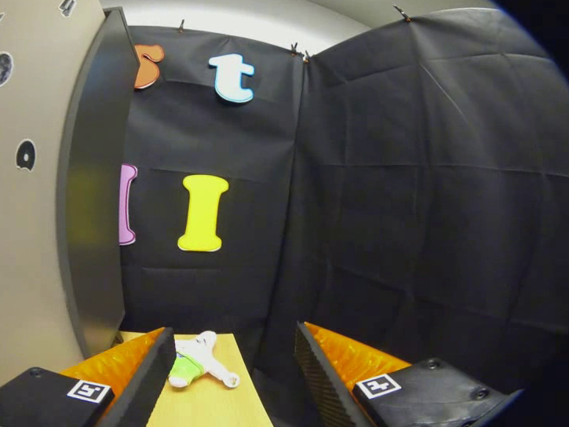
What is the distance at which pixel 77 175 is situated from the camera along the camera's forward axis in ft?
0.98

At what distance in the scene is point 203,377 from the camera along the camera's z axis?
1.598ft

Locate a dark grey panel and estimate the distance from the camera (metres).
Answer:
[92, 185], 0.369 metres

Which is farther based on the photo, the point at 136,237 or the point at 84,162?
the point at 136,237

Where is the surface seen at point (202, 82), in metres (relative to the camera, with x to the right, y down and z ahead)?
(-0.289, -0.588, 0.821)

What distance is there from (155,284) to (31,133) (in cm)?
83.1

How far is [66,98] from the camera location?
0.761ft

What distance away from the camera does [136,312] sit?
81.9cm

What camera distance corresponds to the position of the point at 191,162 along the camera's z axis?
0.86 meters

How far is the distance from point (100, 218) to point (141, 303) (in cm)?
59.2

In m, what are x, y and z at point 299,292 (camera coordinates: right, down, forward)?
(0.071, 0.360, 0.980)

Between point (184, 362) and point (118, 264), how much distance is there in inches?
13.62

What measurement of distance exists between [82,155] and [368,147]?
78.0 centimetres

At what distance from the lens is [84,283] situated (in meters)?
0.33

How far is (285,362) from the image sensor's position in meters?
0.98

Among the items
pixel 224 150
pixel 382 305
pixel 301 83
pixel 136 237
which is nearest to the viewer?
pixel 382 305

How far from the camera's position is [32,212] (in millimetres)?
195

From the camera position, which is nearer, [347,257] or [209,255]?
[347,257]
